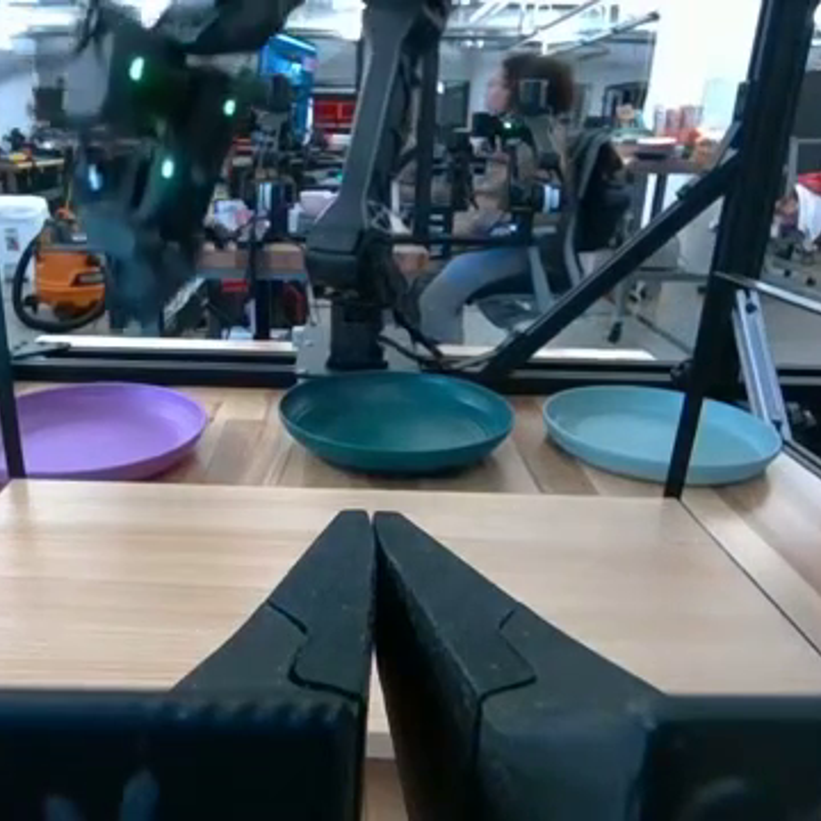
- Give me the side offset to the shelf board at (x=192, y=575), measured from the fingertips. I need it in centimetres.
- 8.0 centimetres left
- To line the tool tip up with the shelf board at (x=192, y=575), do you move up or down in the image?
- down
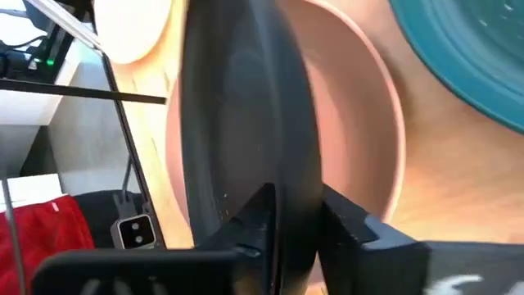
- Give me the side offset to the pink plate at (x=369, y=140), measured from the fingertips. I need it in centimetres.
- 5.0 centimetres right
